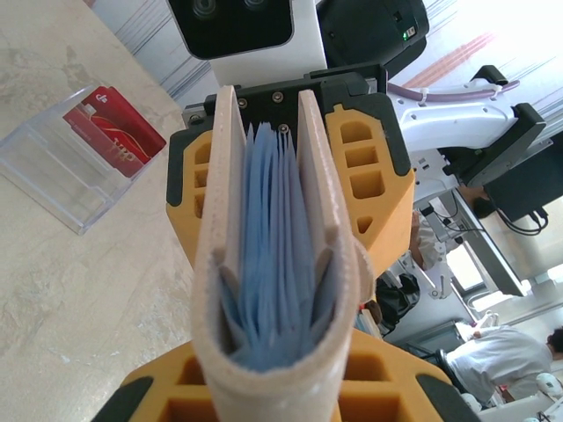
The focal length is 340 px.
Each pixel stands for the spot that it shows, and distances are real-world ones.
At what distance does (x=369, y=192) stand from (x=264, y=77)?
0.082 metres

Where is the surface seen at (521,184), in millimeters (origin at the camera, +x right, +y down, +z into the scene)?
(631, -64, 879)

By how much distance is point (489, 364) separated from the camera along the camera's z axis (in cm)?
220.5

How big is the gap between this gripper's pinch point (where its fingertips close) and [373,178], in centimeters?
5.9

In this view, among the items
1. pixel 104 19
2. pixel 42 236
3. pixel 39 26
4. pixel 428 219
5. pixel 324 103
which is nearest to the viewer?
pixel 324 103

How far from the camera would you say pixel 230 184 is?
63mm

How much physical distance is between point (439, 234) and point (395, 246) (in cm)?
101.5

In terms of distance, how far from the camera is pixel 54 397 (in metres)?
0.250

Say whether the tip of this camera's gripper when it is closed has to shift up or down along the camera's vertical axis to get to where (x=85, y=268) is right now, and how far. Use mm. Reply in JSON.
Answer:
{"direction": "down", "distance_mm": 23}

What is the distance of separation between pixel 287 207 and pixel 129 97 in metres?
0.568

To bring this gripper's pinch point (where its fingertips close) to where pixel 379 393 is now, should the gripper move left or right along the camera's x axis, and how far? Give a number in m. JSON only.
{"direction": "right", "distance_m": 0.017}

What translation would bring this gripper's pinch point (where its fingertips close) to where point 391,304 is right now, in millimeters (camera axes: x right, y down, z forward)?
(740, 593, 2144)

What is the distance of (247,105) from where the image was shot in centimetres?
15.1

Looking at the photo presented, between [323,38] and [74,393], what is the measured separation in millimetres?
313

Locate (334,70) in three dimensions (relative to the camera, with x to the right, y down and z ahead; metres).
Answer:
(0.026, -0.064, 0.158)

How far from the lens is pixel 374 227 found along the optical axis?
105 millimetres

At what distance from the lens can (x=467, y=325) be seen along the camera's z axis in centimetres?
307.5

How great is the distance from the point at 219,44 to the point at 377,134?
0.069 m

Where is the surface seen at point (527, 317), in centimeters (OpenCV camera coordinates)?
(231.7, 101.3, 314.9)

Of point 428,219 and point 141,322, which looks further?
point 428,219

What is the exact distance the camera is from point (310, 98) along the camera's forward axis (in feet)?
0.277

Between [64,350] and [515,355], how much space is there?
2.689m

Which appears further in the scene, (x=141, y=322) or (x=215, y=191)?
(x=141, y=322)

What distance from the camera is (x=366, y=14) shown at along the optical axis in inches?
7.78

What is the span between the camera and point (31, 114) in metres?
0.367

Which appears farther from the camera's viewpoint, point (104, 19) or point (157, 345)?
point (104, 19)

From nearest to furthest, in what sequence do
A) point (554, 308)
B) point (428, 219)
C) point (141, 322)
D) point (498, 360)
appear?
1. point (141, 322)
2. point (428, 219)
3. point (498, 360)
4. point (554, 308)
